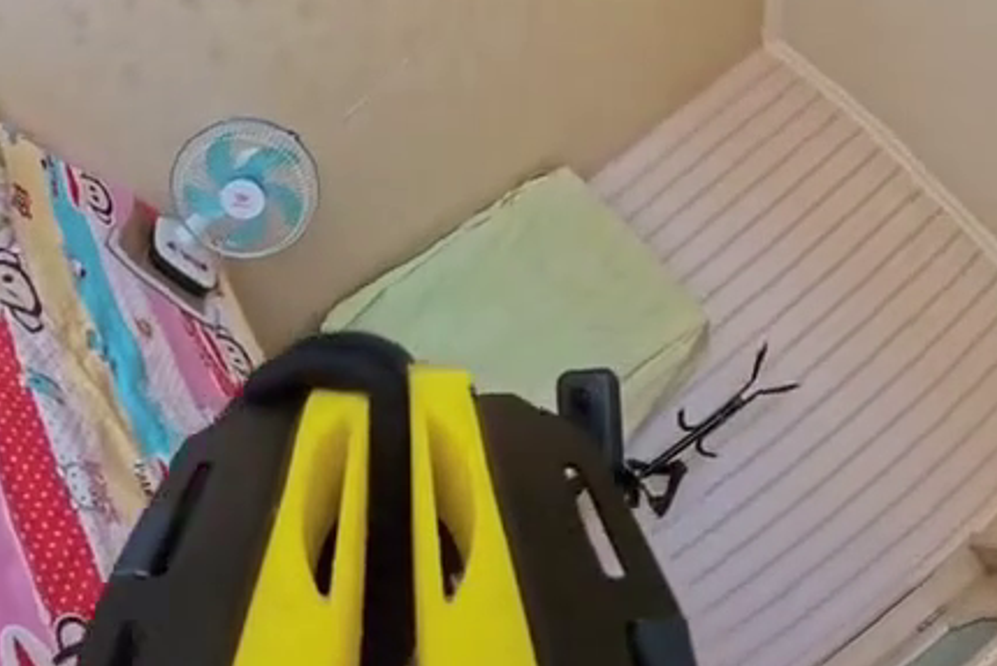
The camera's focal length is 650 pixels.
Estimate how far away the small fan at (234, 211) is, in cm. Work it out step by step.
True size ≈ 37.9 cm
Edge pixels: (197, 134), (257, 258)
Size in the image = √((257 − 197)² + (258 − 134)²) = 138 px
Distance from the camera = focal length × true size / size in the image = 650 × 37.9 / 138 = 178.5 cm
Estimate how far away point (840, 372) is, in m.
2.52
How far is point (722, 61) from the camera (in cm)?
294.5
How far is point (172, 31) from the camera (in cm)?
152.3
